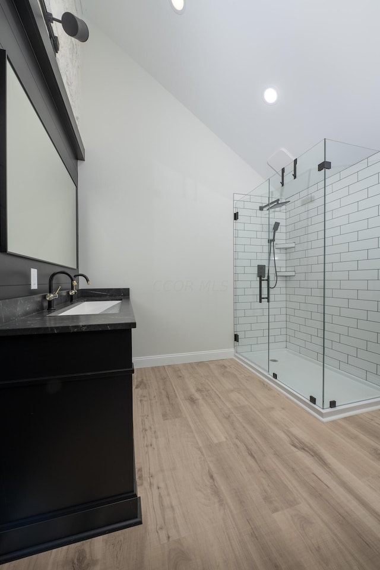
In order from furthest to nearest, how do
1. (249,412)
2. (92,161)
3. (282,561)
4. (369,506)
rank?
1. (92,161)
2. (249,412)
3. (369,506)
4. (282,561)

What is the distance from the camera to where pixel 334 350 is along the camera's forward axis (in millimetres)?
2305

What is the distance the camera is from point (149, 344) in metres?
2.93

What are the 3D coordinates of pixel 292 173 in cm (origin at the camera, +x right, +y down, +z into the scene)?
(103, -113, 244)

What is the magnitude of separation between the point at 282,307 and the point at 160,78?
3006 millimetres

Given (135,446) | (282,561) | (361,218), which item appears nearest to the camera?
(282,561)

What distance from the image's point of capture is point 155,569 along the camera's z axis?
0.88 m

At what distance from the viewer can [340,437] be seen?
161cm

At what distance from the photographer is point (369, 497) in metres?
1.16

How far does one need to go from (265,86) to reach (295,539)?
3.19 metres

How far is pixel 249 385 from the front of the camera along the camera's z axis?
2.42 meters

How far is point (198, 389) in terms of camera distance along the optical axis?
2.33m

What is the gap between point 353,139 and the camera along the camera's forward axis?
7.19ft

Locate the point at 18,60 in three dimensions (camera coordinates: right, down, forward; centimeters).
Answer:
(-85, -112, 121)

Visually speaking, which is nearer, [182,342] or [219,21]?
[219,21]

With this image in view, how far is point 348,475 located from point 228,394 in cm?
106

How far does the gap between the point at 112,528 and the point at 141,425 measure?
0.76 meters

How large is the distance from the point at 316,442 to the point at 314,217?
69.3 inches

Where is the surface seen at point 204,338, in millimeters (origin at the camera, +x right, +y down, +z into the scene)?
(187, 684, 3119)

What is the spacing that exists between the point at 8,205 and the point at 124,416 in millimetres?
1069

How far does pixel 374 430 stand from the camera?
167cm

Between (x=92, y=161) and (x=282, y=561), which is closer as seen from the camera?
(x=282, y=561)

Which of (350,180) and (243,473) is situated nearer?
(243,473)
